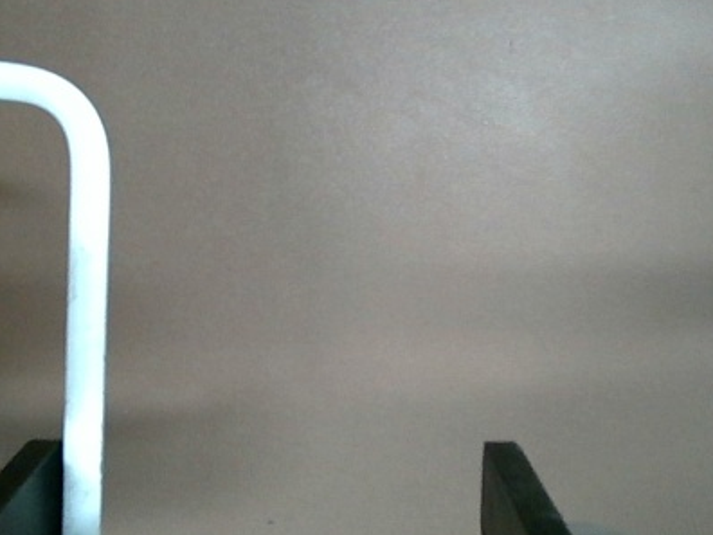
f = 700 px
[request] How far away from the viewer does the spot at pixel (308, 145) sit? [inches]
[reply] About 11.3 in
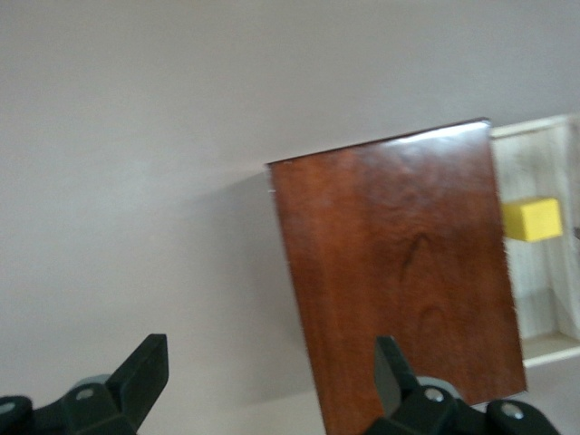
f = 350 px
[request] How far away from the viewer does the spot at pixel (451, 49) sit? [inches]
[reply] About 23.3 in
